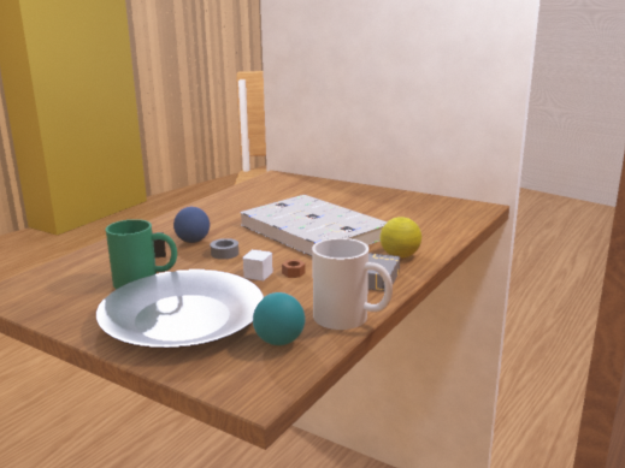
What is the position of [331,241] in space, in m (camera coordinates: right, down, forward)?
(0.026, 0.010, 0.906)

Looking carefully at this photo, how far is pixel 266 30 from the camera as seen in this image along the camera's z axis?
4.949ft

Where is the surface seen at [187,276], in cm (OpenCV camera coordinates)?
(-19.0, 6.4, 99.4)

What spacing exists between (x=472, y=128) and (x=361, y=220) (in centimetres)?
32.2

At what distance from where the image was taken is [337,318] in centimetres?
87.2

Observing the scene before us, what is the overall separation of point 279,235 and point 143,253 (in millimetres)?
275

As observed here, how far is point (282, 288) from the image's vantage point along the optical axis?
99.7cm

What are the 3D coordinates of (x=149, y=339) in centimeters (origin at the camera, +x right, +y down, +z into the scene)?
(-20.8, 13.6, 83.5)

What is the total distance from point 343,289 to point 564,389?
1.44 m

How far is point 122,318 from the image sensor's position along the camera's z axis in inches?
34.95

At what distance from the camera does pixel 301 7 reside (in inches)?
56.88

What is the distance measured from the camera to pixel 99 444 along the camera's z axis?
5.834 feet

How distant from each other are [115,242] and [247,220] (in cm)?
32.6

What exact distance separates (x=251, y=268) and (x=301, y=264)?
0.262 ft

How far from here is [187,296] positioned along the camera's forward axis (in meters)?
0.96

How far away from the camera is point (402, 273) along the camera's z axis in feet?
3.42

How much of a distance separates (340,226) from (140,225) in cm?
35.0

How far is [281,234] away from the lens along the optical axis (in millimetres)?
1165
